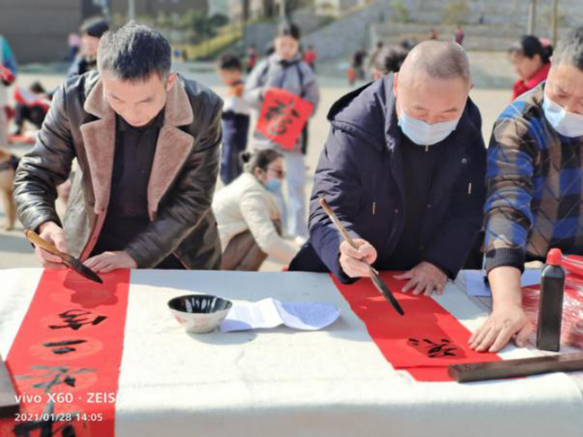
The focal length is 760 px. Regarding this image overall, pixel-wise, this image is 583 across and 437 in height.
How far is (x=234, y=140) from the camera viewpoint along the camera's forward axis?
5754 millimetres

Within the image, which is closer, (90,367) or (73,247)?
(90,367)

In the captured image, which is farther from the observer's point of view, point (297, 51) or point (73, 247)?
point (297, 51)

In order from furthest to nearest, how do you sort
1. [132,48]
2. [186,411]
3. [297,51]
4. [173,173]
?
[297,51], [173,173], [132,48], [186,411]

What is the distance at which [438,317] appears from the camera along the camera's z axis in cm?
194

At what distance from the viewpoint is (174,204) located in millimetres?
2334

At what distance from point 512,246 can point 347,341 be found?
56 centimetres

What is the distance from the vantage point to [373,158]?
2.13m

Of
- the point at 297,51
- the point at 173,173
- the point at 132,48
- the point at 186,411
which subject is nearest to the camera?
the point at 186,411

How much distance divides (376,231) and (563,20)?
2507 centimetres

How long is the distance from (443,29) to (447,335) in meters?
26.0

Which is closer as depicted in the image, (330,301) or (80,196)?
(330,301)

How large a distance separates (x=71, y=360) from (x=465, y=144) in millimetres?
1216

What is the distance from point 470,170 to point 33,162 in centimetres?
129

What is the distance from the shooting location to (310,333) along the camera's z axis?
1.79 meters

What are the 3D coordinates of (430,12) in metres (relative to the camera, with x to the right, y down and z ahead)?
(5.44, -8.04, 29.69)

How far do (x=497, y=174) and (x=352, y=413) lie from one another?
3.13 feet

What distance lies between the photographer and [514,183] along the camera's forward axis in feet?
6.86

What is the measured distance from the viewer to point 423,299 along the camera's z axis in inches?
81.8

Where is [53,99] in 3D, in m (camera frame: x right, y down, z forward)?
(-0.72, -0.36, 2.29)

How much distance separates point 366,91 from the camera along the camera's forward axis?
222cm

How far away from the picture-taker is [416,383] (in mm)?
1531

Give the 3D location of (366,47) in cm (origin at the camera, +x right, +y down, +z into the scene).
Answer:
(288, -659, 2930)
